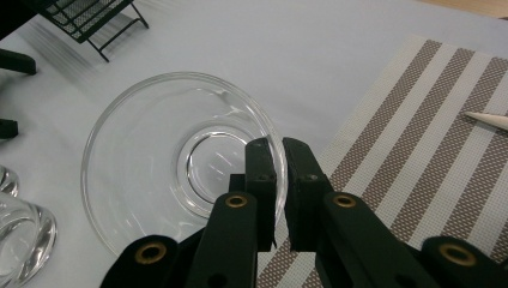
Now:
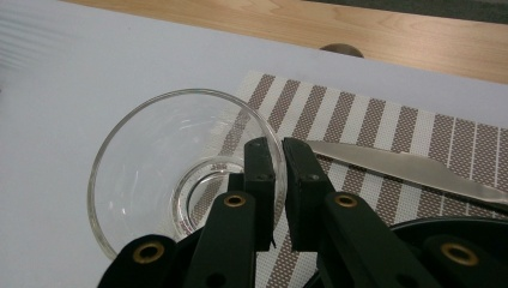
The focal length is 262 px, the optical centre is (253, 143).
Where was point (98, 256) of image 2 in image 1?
hidden
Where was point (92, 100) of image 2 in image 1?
[235, 44]
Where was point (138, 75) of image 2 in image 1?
[282, 25]
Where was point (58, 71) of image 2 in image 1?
[200, 14]
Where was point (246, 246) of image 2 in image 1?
on the gripper
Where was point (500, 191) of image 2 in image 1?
out of view
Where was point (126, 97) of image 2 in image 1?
[270, 46]
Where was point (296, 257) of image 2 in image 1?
[469, 229]
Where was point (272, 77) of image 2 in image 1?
[438, 43]
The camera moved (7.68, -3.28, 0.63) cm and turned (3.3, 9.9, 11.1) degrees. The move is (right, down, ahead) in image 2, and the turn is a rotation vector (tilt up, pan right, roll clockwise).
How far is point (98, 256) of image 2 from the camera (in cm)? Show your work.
Same point in image 1: hidden, so can't triangulate
Depth ~ 17.6 cm
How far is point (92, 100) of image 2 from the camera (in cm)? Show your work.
Same point in image 1: (235, 44)
Lens distortion: small
Corrected for the turn = (235, 44) rotated by (-3.3, -9.9, -11.1) degrees = (172, 68)
Shift in x = 172 - 92 = 80 px
Pixels from centre = 172 - 253 = -81 px
Depth = (focal length * move right - pixels from centre * move ahead) / shift = (262 * 7.68 - (-81) * 0.63) / 80 = (2012.16 - (-51.03)) / 80 = 2063.19 / 80 = 25.8 cm
